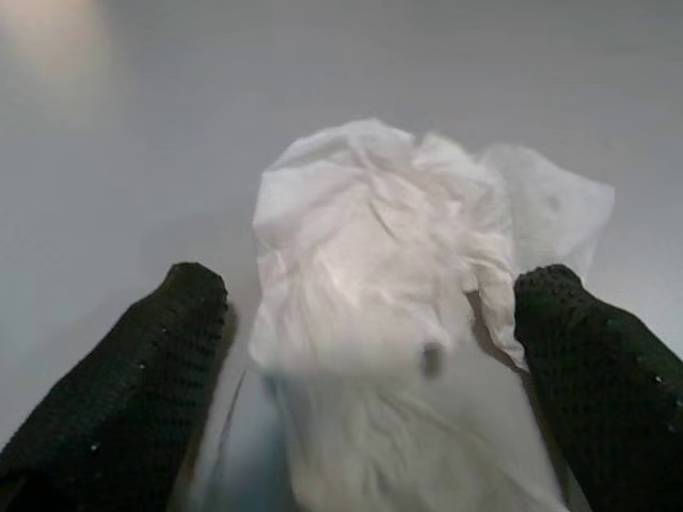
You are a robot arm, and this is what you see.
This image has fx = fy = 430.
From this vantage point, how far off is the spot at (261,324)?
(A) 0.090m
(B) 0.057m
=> (A)
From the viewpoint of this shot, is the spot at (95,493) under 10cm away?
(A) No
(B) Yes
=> (B)
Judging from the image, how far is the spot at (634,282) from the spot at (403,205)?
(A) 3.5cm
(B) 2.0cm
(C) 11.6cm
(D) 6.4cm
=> (D)
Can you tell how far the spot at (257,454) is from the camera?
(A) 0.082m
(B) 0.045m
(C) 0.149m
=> (A)
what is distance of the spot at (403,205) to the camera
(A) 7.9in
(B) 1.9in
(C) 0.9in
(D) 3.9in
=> (D)
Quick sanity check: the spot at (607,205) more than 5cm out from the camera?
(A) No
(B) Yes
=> (B)
